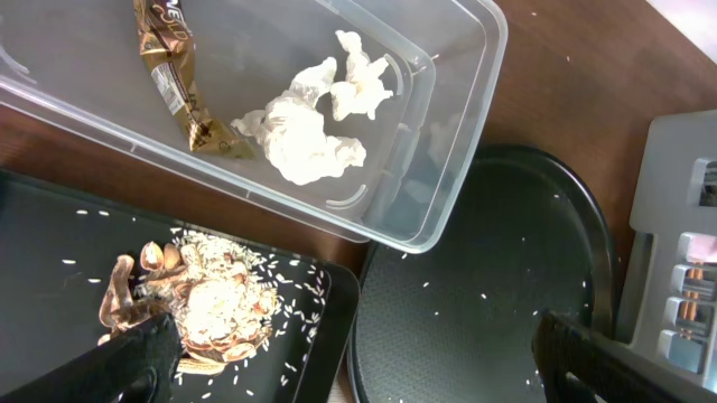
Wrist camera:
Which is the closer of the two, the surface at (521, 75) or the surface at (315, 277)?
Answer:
surface at (315, 277)
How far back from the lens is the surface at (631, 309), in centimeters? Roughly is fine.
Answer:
46
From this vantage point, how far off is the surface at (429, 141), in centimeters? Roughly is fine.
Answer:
30
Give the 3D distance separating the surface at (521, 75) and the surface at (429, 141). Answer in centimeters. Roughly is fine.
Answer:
19
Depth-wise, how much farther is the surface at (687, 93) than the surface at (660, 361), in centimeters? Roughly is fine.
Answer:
13
